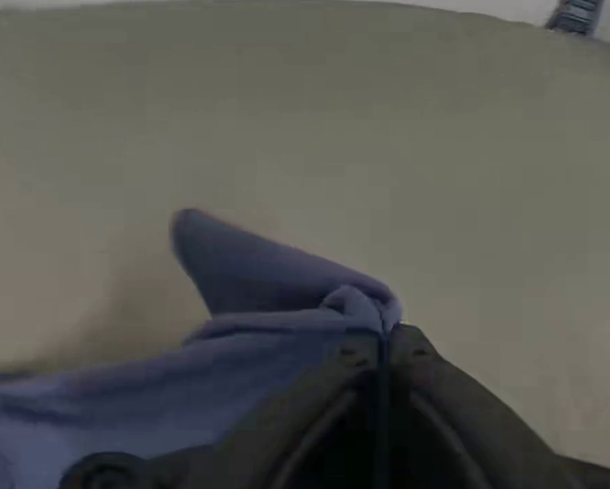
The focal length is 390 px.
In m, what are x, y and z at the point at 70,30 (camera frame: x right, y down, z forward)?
(-0.449, -0.349, 0.568)

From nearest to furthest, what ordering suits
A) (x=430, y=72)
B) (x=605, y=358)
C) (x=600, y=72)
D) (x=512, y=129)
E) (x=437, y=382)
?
(x=437, y=382)
(x=605, y=358)
(x=512, y=129)
(x=430, y=72)
(x=600, y=72)

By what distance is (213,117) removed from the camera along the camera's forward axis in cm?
46.5

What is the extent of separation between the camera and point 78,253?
0.348 m

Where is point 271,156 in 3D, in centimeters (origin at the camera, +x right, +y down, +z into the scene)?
(-3.9, -9.7, 43.6)

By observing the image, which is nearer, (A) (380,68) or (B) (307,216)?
(B) (307,216)

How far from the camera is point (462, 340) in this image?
334mm

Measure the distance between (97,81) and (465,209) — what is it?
0.525m

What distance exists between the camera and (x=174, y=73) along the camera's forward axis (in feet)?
1.674

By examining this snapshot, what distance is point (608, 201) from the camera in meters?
0.440

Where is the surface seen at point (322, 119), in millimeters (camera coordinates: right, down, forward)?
(19, -158, 480)

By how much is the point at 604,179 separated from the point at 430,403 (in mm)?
583

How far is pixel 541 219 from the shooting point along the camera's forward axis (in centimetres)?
41.6

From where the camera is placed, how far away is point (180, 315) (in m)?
0.331

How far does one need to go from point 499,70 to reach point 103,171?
0.660 metres

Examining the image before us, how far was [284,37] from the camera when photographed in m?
0.593

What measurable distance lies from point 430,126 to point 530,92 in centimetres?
26.3

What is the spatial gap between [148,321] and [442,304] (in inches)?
10.34

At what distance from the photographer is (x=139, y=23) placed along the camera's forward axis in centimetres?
59.1

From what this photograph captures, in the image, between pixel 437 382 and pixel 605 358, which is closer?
pixel 437 382

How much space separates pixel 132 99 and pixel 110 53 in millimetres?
145

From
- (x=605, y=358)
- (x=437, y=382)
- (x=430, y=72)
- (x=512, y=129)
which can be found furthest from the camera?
(x=430, y=72)

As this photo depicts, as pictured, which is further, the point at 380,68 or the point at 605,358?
the point at 380,68
